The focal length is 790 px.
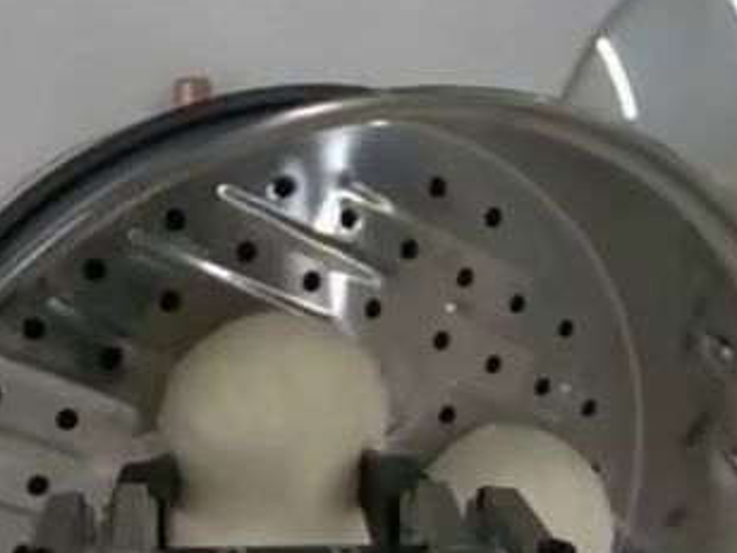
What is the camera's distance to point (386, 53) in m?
0.409

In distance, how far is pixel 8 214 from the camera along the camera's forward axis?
199mm

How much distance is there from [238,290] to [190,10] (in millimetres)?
179

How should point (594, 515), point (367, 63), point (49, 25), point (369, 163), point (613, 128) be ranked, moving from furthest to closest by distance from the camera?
point (367, 63), point (49, 25), point (594, 515), point (369, 163), point (613, 128)

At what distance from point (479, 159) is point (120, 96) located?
0.582 ft

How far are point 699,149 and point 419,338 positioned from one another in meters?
0.310

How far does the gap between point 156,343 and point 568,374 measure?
0.521ft

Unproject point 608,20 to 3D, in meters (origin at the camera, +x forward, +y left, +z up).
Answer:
(0.468, -0.130, 0.142)

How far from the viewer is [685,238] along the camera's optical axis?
0.256 meters

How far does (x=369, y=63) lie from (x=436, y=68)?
3.8 cm

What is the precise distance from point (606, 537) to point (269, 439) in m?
0.139

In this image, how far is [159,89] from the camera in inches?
14.34

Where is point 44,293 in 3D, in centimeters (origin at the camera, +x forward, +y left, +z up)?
(21.9, 9.5, -0.5)

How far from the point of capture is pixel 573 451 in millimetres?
295

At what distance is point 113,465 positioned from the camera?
0.784 feet

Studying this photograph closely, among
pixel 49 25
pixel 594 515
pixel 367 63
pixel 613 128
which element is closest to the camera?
pixel 613 128

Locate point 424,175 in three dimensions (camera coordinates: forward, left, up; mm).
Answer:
(267, -17, 33)

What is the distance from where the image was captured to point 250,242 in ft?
0.805

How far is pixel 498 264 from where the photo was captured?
0.288 metres

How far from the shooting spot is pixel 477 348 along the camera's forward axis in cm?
29.2

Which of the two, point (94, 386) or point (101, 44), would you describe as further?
point (101, 44)

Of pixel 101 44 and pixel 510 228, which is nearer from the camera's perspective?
pixel 510 228

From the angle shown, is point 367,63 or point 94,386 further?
point 367,63
